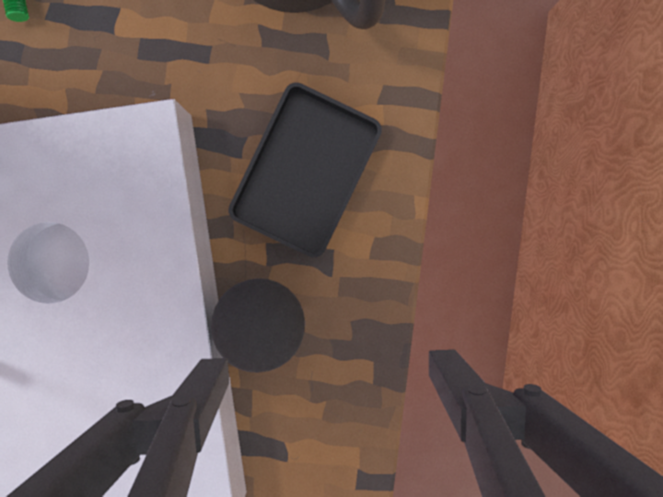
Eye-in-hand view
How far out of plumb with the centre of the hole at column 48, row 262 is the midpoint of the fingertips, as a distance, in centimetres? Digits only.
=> 13.0
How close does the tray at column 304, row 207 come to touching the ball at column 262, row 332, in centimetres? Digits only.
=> 1.8
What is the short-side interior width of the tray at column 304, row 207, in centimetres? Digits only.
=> 4.7
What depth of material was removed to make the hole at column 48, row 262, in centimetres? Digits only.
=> 1.3
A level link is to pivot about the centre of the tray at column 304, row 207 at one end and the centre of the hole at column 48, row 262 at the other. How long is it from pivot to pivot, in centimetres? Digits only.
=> 12.2
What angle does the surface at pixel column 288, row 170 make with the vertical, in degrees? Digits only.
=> 90
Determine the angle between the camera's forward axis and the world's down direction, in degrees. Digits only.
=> 0
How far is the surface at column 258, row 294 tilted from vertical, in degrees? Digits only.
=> 43
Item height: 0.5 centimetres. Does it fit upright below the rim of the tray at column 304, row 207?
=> yes
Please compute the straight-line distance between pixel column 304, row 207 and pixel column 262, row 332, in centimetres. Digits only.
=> 7.0
